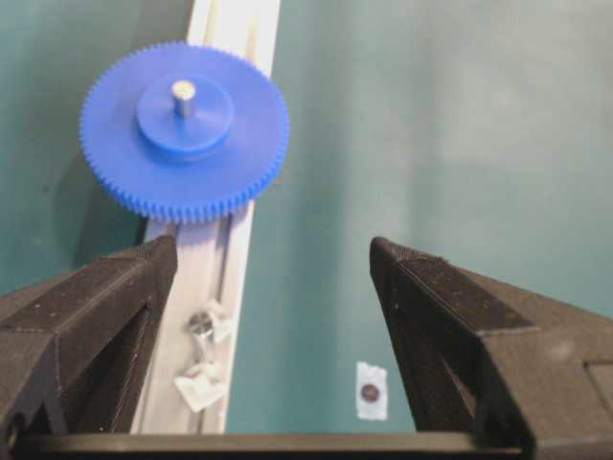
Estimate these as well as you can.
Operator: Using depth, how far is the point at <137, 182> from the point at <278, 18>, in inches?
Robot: 8.1
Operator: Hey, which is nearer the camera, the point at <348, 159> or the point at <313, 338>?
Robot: point at <313, 338>
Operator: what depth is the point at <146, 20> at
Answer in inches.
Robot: 18.0
